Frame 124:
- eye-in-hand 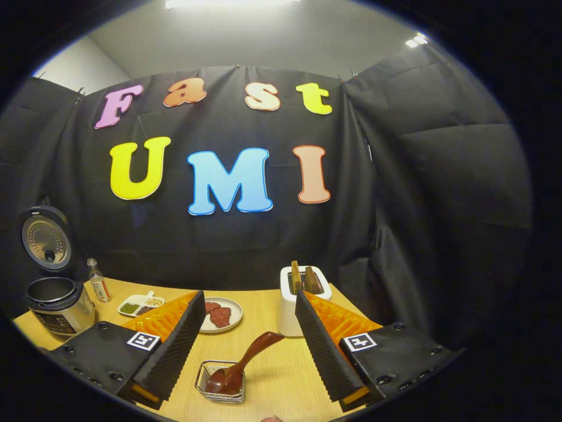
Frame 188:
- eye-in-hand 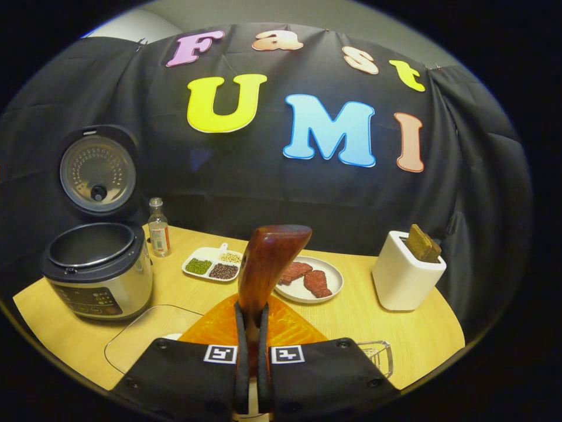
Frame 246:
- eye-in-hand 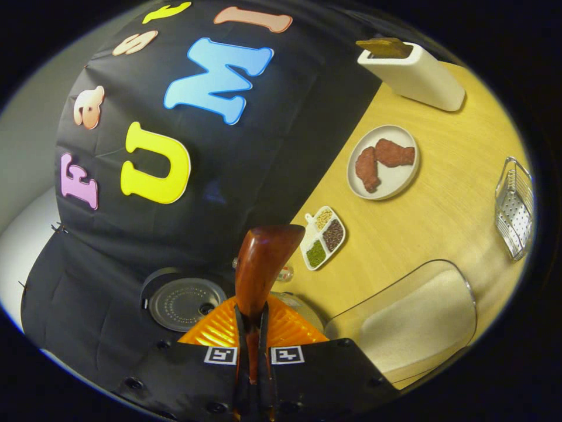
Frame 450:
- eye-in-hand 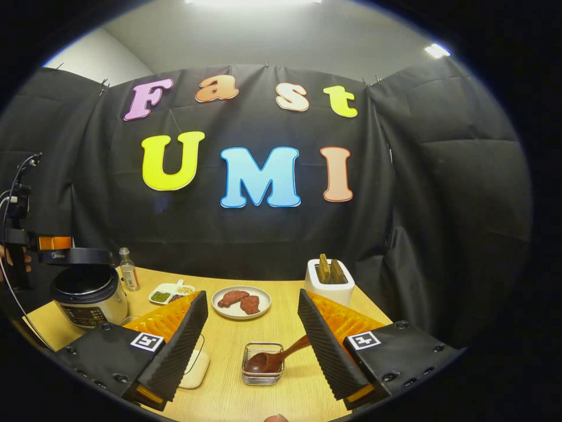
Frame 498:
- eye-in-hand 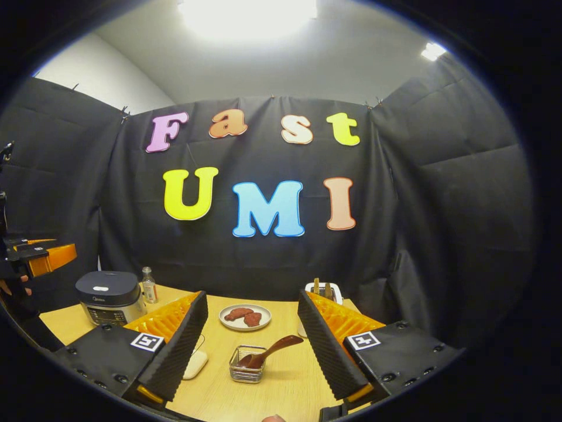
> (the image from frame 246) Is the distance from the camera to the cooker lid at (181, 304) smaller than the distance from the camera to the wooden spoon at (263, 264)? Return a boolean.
False
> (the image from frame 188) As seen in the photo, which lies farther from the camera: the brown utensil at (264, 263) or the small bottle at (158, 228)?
small bottle
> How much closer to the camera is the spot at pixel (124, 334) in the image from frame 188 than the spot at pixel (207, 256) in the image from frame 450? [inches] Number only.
25.2
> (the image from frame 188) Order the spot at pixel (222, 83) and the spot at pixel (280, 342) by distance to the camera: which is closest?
spot at pixel (280, 342)
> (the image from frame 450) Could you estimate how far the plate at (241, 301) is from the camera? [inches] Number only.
21.7
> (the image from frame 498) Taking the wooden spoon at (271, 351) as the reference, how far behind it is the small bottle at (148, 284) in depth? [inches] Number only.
13.1
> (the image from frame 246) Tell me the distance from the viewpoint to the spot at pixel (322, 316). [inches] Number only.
15.2
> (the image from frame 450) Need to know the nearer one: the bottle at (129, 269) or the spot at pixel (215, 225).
bottle at (129, 269)
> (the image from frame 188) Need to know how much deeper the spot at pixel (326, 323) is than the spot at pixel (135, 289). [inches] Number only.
4.1
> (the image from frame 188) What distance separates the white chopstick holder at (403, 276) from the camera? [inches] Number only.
12.8
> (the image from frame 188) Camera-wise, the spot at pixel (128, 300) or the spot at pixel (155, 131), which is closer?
spot at pixel (128, 300)
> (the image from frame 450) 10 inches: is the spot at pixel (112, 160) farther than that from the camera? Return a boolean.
True
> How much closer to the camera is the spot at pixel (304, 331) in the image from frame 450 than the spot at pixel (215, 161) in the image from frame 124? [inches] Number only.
13.0
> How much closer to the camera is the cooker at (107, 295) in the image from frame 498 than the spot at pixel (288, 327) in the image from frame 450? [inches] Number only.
6.6
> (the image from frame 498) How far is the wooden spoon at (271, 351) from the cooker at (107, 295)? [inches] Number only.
17.3
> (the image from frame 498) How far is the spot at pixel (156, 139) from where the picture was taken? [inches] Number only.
37.3
